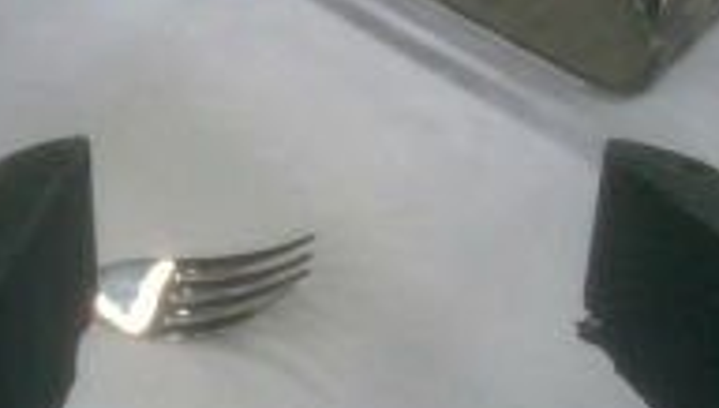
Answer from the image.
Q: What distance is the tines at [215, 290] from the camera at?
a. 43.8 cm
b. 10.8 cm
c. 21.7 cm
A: c
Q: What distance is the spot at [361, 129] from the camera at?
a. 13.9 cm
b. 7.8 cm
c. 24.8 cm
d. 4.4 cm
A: c
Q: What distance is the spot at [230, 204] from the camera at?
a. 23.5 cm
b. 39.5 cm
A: a
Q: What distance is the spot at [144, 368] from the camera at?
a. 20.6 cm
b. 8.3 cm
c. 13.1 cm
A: a
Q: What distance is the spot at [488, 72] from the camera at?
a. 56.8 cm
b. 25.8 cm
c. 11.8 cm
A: b
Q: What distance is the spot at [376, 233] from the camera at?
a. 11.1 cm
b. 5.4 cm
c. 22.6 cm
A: c
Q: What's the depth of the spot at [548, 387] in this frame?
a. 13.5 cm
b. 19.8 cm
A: b
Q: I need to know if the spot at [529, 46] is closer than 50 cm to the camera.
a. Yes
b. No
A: a
